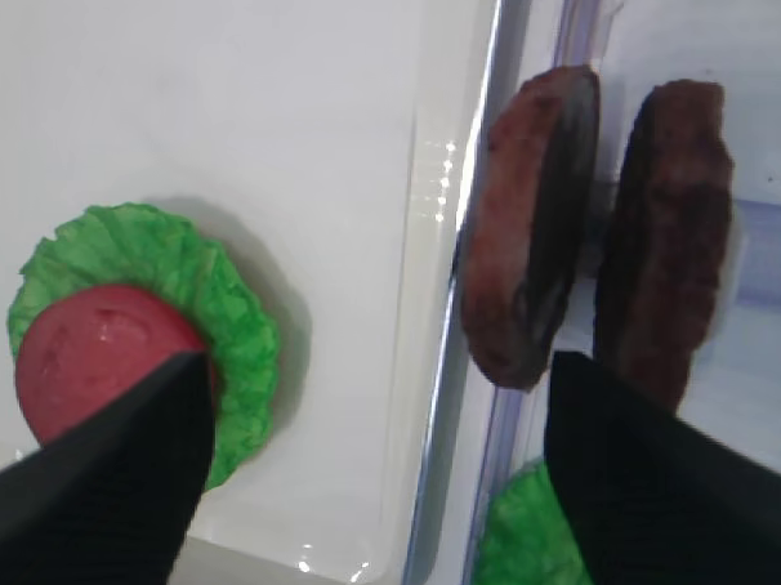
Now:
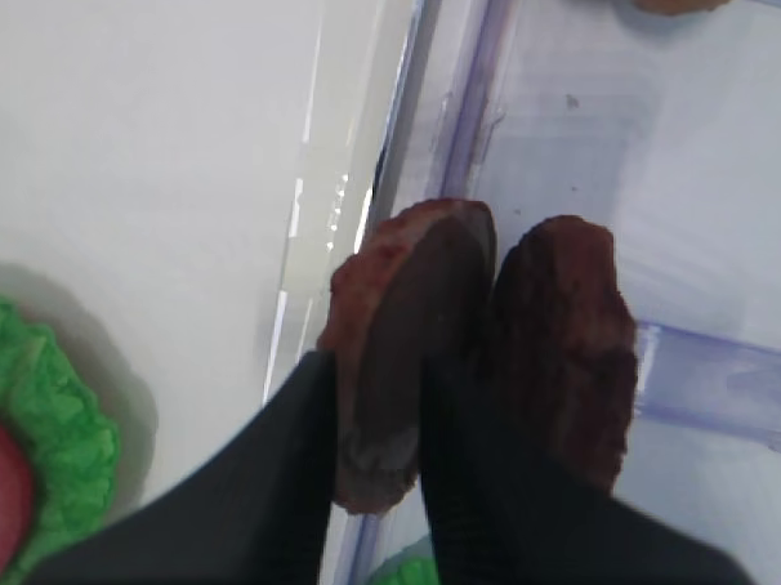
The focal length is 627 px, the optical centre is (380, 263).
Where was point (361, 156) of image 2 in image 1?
[476, 66]
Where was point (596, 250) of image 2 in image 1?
[697, 102]
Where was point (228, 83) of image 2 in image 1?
[351, 14]
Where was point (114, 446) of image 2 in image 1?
[274, 341]
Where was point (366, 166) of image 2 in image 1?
[481, 75]
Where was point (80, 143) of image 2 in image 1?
[236, 88]
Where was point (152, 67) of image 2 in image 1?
[287, 11]
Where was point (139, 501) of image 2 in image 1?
[302, 398]
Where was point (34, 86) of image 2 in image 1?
[198, 44]
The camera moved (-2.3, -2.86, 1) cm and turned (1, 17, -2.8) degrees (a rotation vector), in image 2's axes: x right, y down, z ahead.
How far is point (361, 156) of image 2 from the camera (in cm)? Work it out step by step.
In image 1: (476, 66)
Lens distortion: small
Corrected for the turn = (476, 66) rotated by (-1, -17, 2.8) degrees = (298, 79)
Parallax in y = 79 - 156 = -77 px
Pixels from centre = 79 - 263 = -184 px
Depth = (focal length × move down - pixels from centre × move ahead) / parallax = (627 × (-2.86) - (-184) × 1) / (-77) = (-1793.22 - (-184)) / (-77) = -1609.22 / (-77) = 20.9 cm
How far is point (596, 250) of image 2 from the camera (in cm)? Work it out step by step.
In image 1: (697, 102)
Lens distortion: small
Corrected for the turn = (697, 102) rotated by (-1, -17, 2.8) degrees = (494, 138)
Parallax in y = 138 - 250 = -112 px
Pixels from centre = 138 - 263 = -125 px
Depth = (focal length × move down - pixels from centre × move ahead) / parallax = (627 × (-2.86) - (-125) × 1) / (-112) = (-1793.22 - (-125)) / (-112) = -1668.22 / (-112) = 14.9 cm
